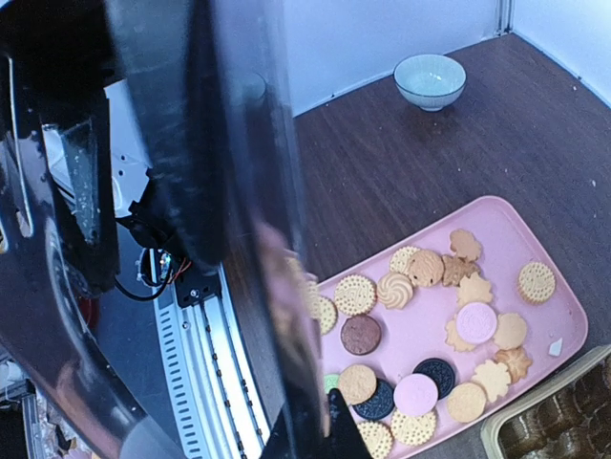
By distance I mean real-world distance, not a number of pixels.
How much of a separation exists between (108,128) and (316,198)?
14.30 inches

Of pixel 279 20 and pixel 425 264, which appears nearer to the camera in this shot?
pixel 425 264

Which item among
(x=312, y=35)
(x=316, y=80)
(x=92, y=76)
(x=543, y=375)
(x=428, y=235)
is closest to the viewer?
(x=92, y=76)

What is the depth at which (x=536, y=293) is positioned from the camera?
0.960ft

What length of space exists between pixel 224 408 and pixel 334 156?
379mm

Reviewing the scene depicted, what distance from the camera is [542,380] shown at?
255 millimetres

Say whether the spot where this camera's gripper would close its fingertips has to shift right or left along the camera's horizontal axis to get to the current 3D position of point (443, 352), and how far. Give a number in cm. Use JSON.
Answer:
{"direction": "right", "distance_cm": 13.9}

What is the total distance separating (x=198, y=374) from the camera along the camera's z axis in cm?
37.3

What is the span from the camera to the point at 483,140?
41.5 centimetres

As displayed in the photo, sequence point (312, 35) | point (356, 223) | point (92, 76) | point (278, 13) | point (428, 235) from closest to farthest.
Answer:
point (92, 76)
point (428, 235)
point (356, 223)
point (278, 13)
point (312, 35)

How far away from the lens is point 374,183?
1.425ft

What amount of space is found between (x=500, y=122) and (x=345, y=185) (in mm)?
265

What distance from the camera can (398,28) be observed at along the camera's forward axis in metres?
0.518

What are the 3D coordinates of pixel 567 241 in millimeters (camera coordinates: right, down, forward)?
(320, 18, 315)

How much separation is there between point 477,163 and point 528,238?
128mm

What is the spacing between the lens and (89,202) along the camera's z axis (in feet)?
0.272

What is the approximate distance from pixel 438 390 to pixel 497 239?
188mm

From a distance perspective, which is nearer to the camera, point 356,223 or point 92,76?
point 92,76

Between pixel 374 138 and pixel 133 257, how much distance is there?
0.444 metres

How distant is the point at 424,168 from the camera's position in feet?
1.385

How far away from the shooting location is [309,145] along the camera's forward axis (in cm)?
50.1

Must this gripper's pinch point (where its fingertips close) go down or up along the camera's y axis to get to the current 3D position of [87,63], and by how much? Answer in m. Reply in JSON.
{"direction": "up", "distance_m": 0.110}

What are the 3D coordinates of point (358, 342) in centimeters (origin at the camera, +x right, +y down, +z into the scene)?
(5.1, 12.2, 32.5)

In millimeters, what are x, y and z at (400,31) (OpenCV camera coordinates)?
(172, -372, 524)

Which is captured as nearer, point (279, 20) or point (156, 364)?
point (156, 364)

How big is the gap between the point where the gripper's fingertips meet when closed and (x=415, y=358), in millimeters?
261

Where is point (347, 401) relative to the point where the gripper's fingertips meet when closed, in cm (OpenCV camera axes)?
(3.7, 12.2, 20.3)
